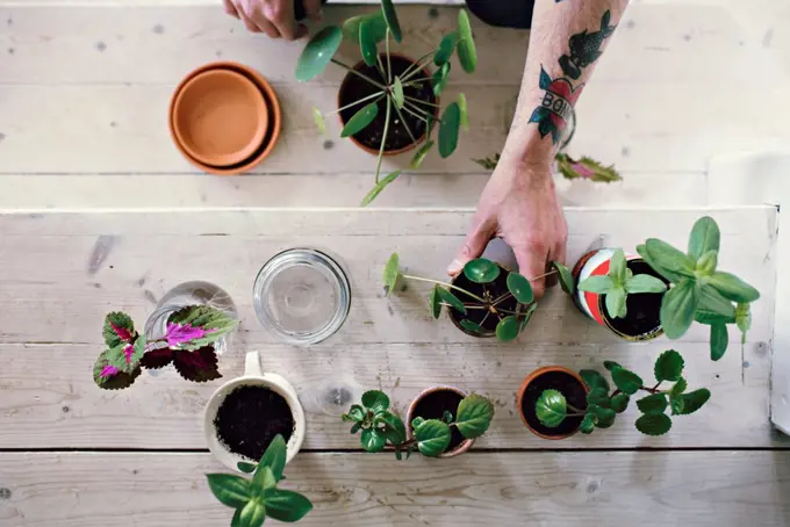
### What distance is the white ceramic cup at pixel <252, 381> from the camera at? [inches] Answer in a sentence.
From the viewpoint of this photo, the white ceramic cup at pixel <252, 381> is 27.9 inches away.

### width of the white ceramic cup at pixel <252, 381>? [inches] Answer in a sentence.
From the image, the width of the white ceramic cup at pixel <252, 381> is estimated at 3.2 inches.

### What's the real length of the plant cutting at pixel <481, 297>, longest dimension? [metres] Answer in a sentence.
The overall length of the plant cutting at pixel <481, 297> works out to 0.149 metres.

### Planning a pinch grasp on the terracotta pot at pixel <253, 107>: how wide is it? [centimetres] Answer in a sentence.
The terracotta pot at pixel <253, 107> is approximately 11.2 centimetres in width.

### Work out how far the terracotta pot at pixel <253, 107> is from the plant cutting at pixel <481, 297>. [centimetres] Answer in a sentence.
The actual distance between the terracotta pot at pixel <253, 107> and the plant cutting at pixel <481, 297> is close to 34.0 centimetres.

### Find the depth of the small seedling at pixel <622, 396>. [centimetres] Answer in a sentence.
The camera is separated from the small seedling at pixel <622, 396> by 69.6 centimetres.

